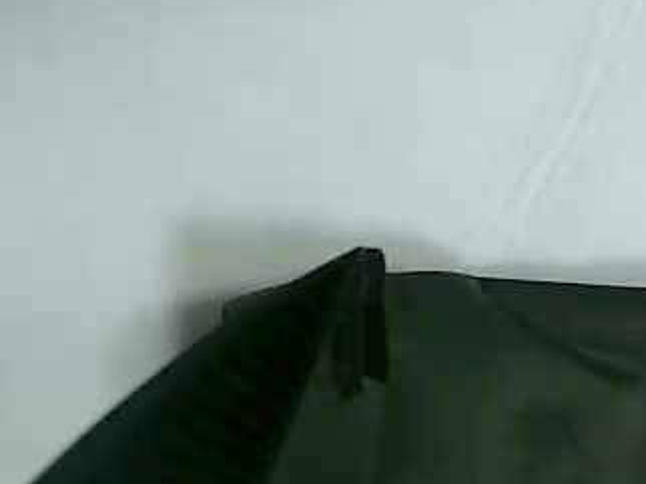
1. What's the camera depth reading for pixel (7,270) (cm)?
That's 23.1 cm.
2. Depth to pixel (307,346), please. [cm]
Its depth is about 11.4 cm.
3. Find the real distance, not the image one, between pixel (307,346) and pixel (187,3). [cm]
roughly 14.5 cm
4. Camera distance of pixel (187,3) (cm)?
About 23.4 cm.
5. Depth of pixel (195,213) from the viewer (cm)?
Roughly 23.7 cm.
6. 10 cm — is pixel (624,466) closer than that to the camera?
no
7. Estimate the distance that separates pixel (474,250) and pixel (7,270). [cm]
Around 11.9 cm.
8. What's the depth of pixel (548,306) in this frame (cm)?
That's 24.3 cm.
